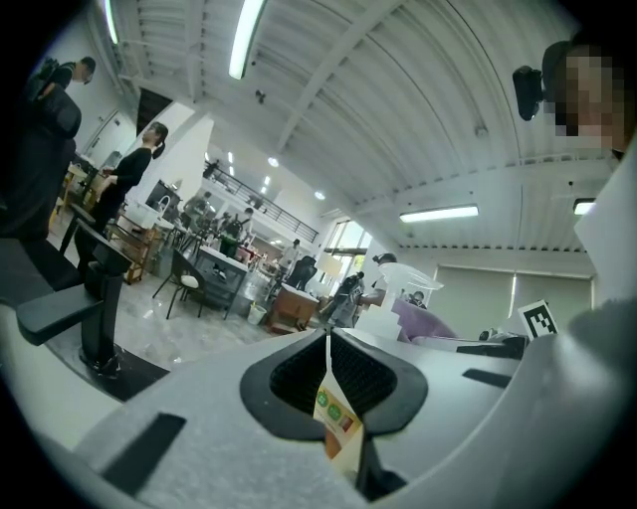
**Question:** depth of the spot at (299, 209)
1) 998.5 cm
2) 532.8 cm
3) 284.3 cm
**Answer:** 2) 532.8 cm

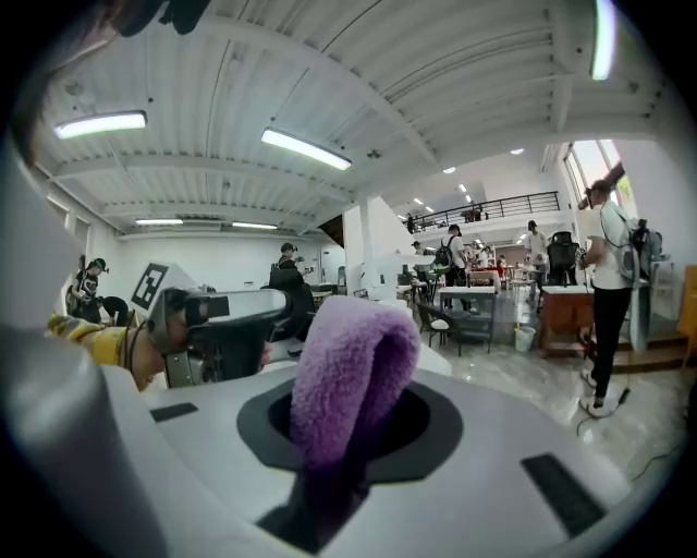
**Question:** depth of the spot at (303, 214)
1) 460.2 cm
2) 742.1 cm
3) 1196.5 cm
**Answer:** 1) 460.2 cm

